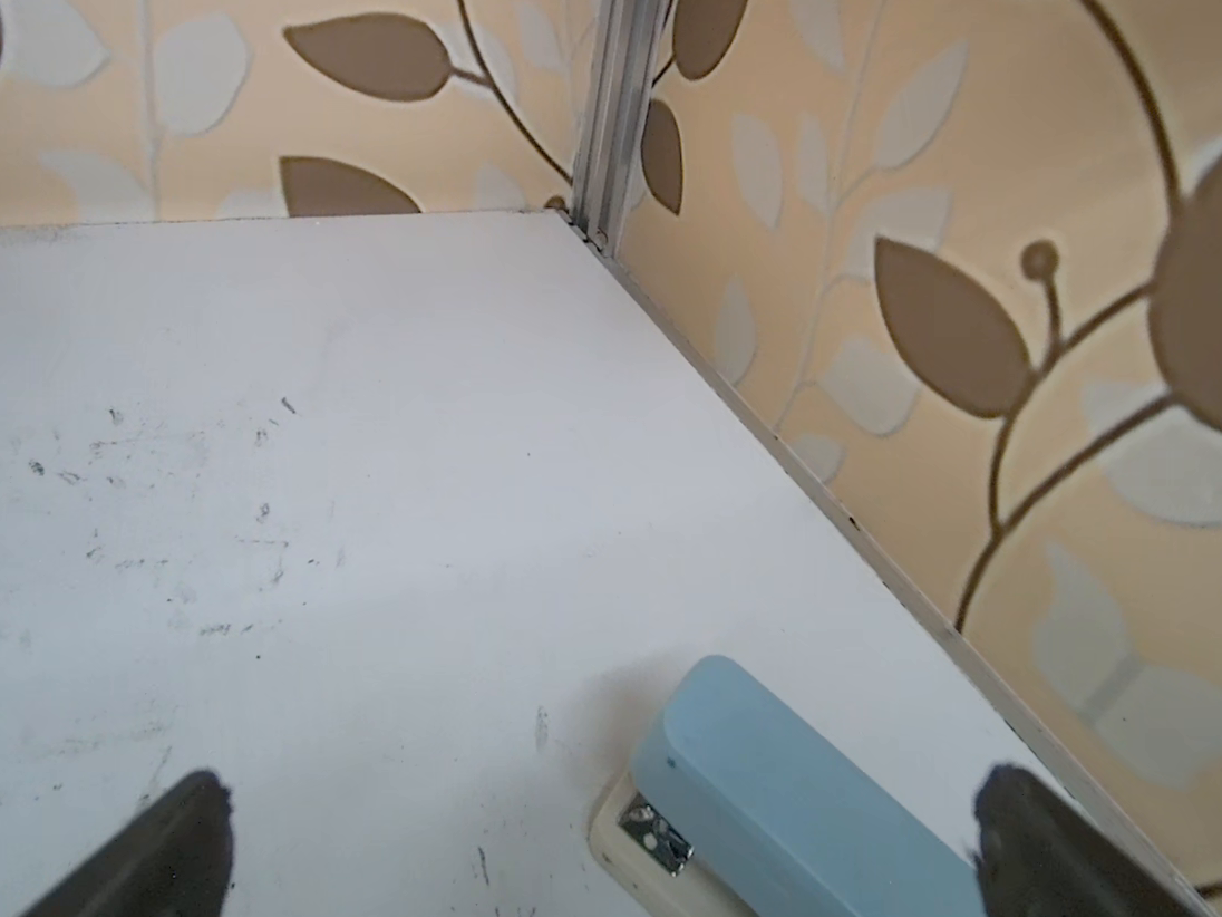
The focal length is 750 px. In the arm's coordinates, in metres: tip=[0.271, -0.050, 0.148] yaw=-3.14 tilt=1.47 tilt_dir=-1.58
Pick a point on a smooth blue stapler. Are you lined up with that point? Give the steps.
Smooth blue stapler: pixel (804, 837)
Going straight down, the gripper lands: below the picture
Offset right in the picture ~ 0.059 m
Offset up in the picture ~ 0.044 m
Picture right, in the arm's axes = (cos(yaw), sin(yaw)) = (cos(-3.14), sin(-3.14)) = (-1.000, -0.002)
Picture up, in the arm's axes = (-sin(yaw), cos(yaw)) = (0.002, -1.000)
Move = offset right * picture right + offset up * picture up = 0.059 * (-1.000, -0.002) + 0.044 * (0.002, -1.000) = (-0.059, -0.044) m
Goal = tip + move = (0.271, -0.050) + (-0.059, -0.044) = (0.212, -0.094) m
Length of the move = sqrt((-0.059)**2 + (-0.044)**2) = 0.074 m
Lined up (within 0.02 m)? 0.074 >= 0.02, so no
